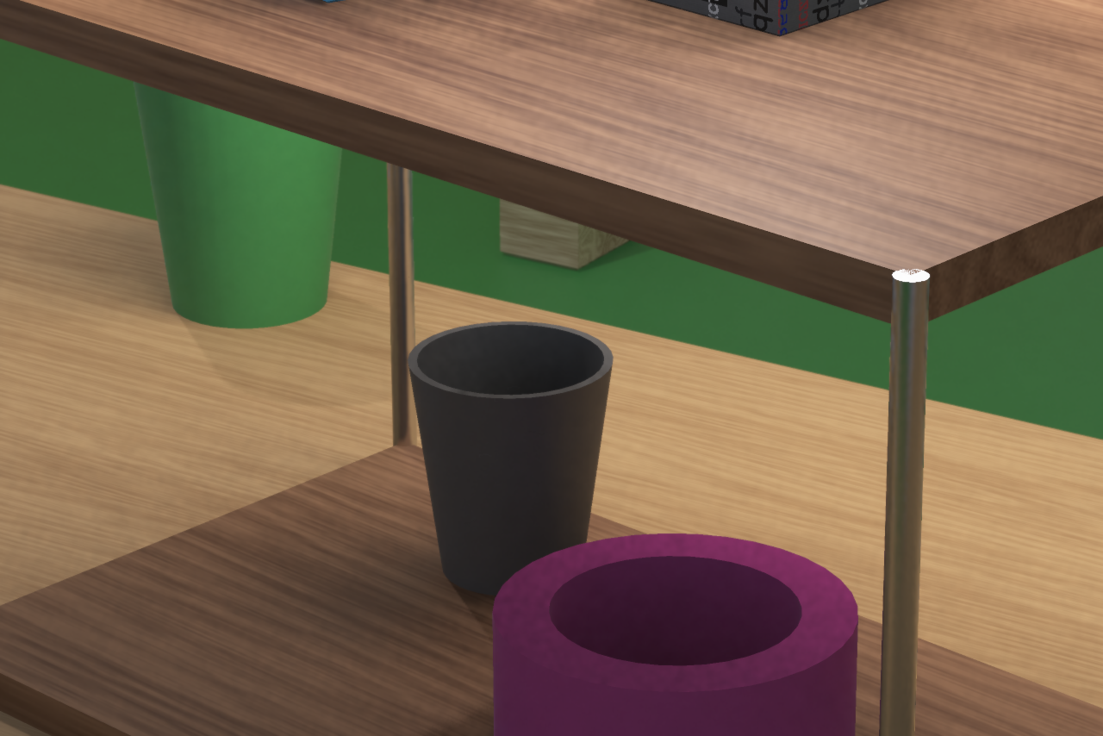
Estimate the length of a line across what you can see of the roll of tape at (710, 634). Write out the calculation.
True size ≈ 10.8 cm
Opposite edges: (493, 634), (856, 634)
Size in pixels = 856 - 493 = 363 px
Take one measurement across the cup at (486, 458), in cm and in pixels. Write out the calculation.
True size ≈ 5.8 cm
Opposite edges: (425, 469), (600, 440)
Size in pixels = sqrt((600 - 425)^2 + (469 - 440)^2) = 177 px
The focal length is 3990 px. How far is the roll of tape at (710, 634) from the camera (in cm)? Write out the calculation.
Distance = focal length * true size / size in pixels = 3990 * 10.8 / 363 = 118.7 cm
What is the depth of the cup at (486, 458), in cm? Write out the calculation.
Distance = focal length * true size / size in pixels = 3990 * 5.8 / 177 = 130.7 cm
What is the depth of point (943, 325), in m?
3.384
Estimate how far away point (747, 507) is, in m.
1.417
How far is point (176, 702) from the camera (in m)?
1.247
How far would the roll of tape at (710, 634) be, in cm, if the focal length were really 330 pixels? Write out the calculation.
Distance = focal length * true size / size in pixels = 330 * 10.8 / 363 = 9.8 cm
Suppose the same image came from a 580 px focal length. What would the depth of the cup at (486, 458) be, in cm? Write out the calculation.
Distance = focal length * true size / size in pixels = 580 * 5.8 / 177 = 19.0 cm
